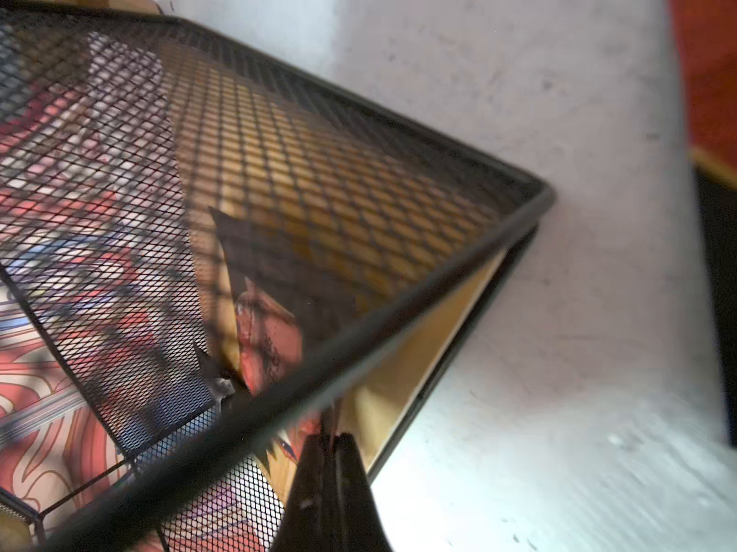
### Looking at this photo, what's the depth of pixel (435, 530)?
about 0.133 m

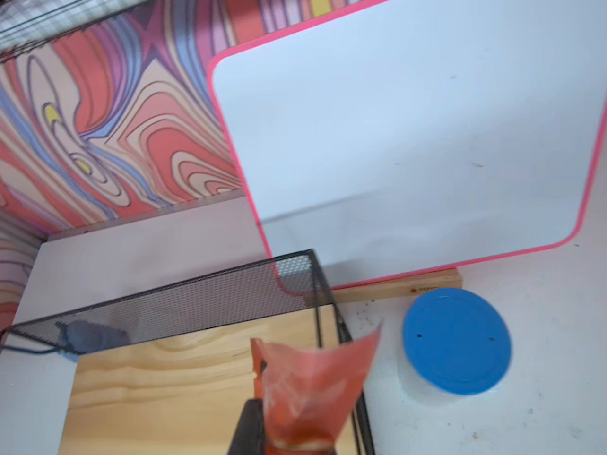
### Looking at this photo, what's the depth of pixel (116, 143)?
about 0.540 m

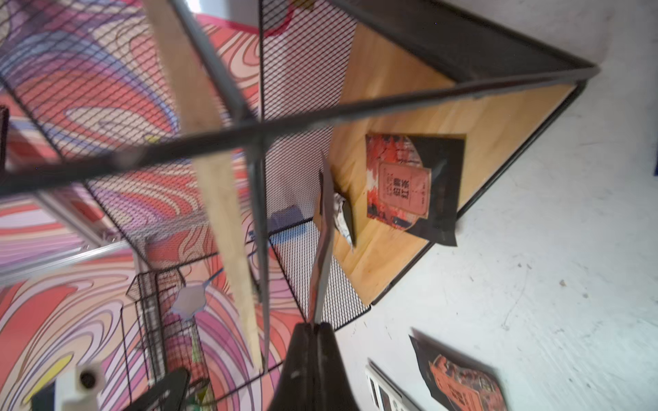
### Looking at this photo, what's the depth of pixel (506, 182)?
about 0.144 m

